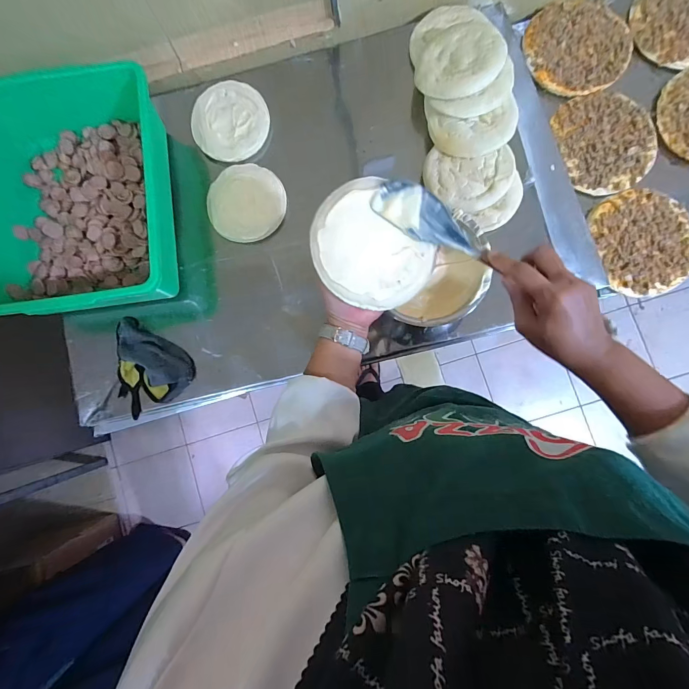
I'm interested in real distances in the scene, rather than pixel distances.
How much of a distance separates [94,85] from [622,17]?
114.5 centimetres

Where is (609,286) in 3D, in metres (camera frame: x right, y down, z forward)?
(0.503, -0.110, 0.671)

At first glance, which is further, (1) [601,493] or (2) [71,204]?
(2) [71,204]

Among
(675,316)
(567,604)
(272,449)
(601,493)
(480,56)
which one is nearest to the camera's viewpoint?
(567,604)

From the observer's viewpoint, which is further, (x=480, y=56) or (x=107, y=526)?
(x=107, y=526)

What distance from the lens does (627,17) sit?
29.02 inches

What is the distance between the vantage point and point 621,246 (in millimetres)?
670

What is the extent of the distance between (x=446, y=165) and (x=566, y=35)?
1.412ft

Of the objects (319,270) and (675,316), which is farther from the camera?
(675,316)

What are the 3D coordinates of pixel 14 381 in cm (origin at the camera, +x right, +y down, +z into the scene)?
(-117.8, 13.1, 126.3)

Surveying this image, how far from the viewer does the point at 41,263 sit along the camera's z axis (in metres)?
0.657

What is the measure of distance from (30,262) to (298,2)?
2.264ft

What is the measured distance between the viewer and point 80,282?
2.129ft

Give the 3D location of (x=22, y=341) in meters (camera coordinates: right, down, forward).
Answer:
(-1.191, -0.010, 1.305)

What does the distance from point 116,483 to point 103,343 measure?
1135 millimetres

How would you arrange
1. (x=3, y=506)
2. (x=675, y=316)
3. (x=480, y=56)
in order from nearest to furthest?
(x=480, y=56)
(x=3, y=506)
(x=675, y=316)

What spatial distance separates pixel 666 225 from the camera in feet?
2.205

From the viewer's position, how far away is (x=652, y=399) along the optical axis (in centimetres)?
33.8

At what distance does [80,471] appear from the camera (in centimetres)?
137.3

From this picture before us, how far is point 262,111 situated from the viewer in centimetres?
67.4

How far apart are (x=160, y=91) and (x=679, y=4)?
3.463 ft

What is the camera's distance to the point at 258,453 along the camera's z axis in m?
0.383

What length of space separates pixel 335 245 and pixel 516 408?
126.1cm
